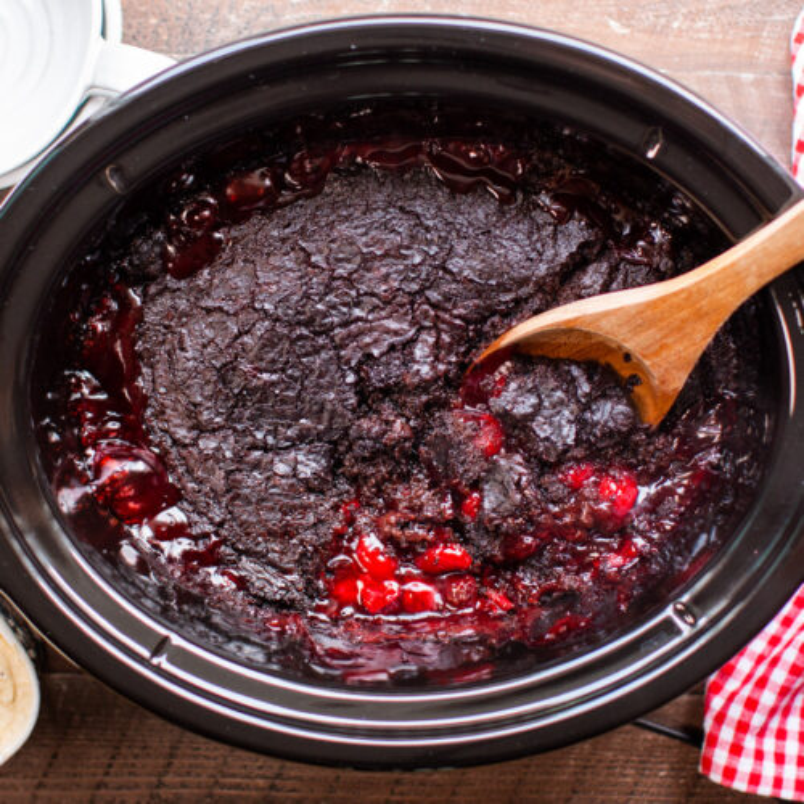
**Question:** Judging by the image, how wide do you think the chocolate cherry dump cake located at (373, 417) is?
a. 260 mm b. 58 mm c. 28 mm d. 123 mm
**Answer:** a.

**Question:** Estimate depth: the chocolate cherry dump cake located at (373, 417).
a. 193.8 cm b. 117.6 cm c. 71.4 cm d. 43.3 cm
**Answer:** d.

